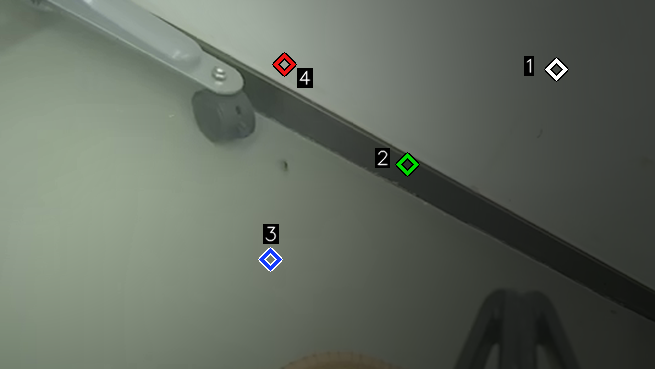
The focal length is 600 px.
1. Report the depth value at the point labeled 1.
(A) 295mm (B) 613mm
(B) 613mm
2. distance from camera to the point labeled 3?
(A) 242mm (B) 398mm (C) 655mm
(C) 655mm
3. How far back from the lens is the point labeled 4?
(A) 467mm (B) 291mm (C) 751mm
(C) 751mm
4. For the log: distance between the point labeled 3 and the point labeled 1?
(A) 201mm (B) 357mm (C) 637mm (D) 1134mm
(B) 357mm
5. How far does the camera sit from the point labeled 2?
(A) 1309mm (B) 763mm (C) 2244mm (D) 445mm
(B) 763mm
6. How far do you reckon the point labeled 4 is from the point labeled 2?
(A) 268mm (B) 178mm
(B) 178mm
